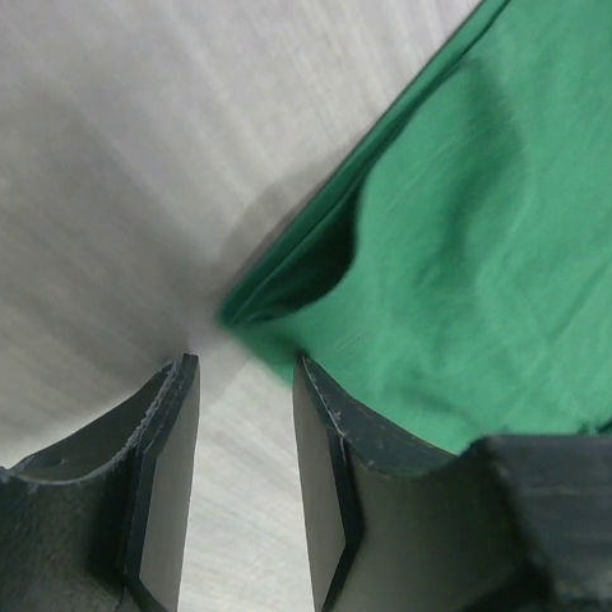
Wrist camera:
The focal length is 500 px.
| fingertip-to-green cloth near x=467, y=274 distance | 4.0 inches. |
